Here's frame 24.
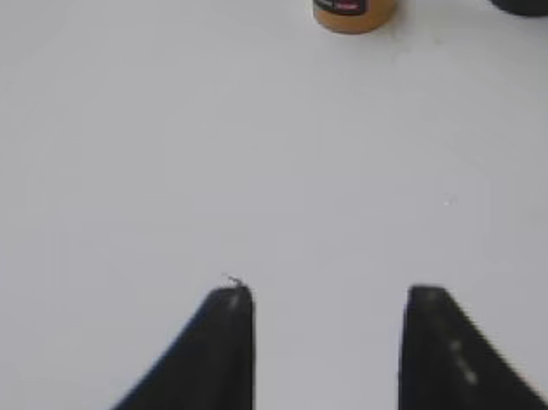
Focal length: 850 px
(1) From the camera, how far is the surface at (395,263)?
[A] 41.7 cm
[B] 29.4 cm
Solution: A
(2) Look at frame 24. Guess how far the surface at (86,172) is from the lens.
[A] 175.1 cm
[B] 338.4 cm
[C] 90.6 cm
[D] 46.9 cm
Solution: D
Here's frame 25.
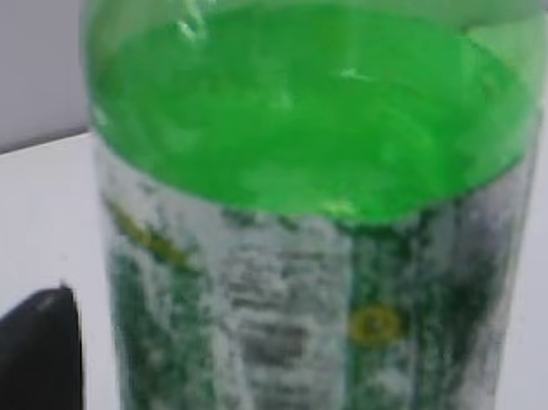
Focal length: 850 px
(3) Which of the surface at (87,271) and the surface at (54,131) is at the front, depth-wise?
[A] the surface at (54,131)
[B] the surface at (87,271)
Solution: B
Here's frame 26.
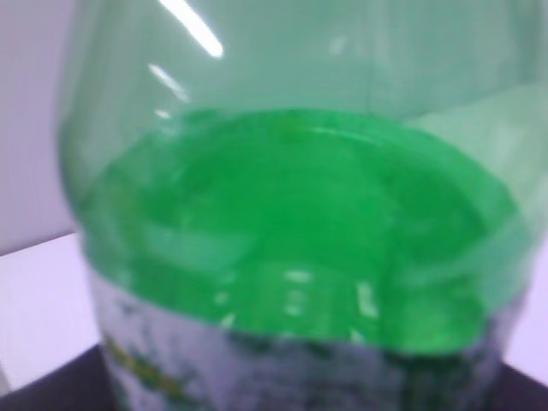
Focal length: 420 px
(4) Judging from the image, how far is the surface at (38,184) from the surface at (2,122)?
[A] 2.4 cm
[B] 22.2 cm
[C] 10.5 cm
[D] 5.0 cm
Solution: D
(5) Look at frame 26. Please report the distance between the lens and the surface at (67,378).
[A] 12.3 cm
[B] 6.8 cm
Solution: B
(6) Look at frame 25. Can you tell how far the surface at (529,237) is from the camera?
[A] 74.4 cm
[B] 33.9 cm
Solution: B
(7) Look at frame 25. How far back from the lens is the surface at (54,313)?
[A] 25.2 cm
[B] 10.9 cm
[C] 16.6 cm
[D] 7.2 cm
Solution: B
